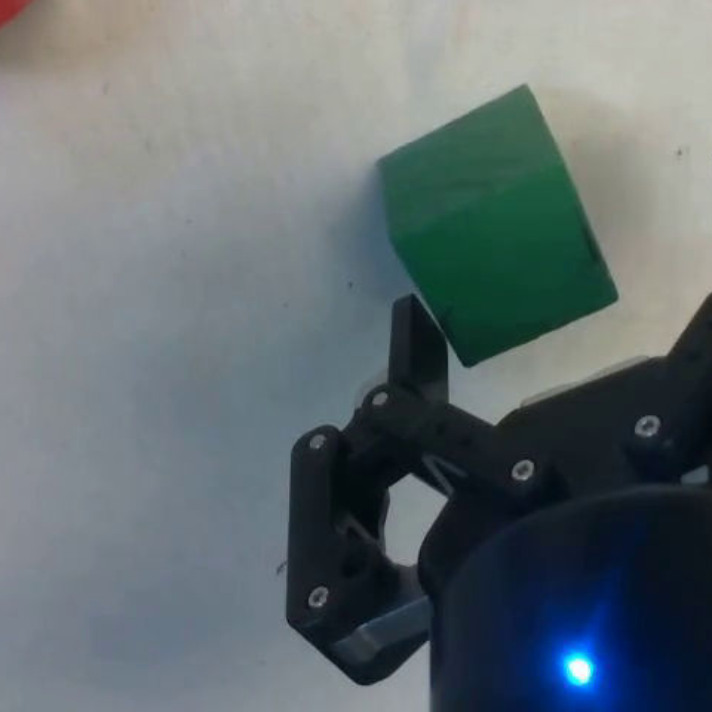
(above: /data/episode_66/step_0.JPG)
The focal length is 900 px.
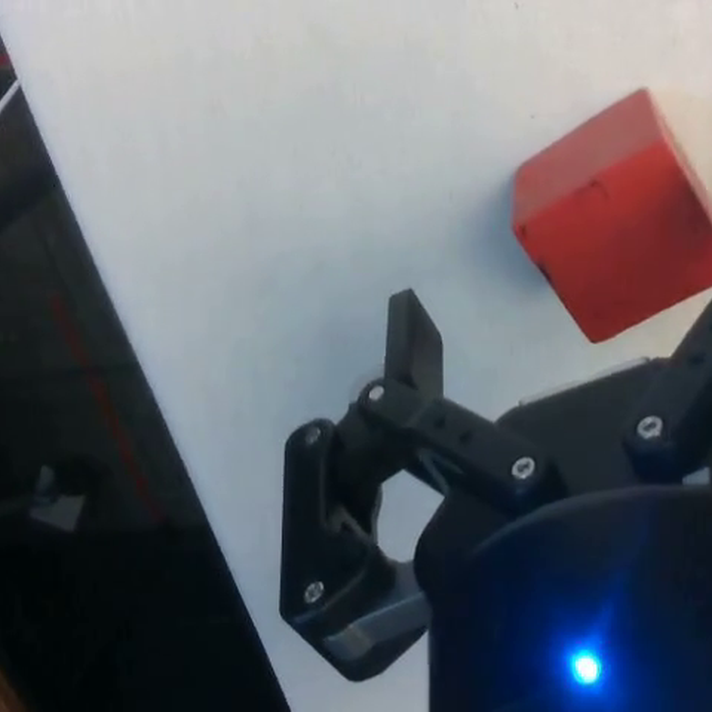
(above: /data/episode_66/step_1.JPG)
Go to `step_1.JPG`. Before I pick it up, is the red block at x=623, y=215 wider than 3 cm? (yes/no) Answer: Yes.
